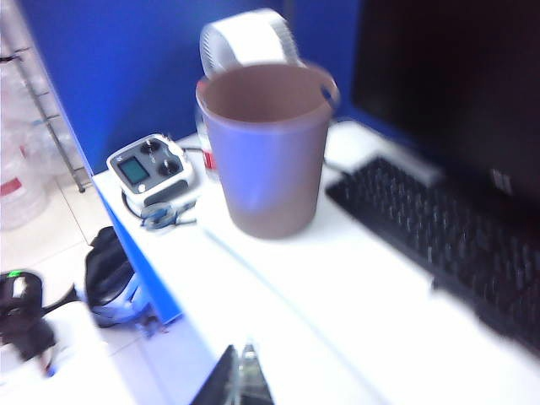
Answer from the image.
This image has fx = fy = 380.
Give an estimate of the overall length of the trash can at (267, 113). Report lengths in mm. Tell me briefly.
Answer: Around 280 mm long.
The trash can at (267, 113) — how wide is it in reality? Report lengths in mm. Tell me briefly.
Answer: About 173 mm.
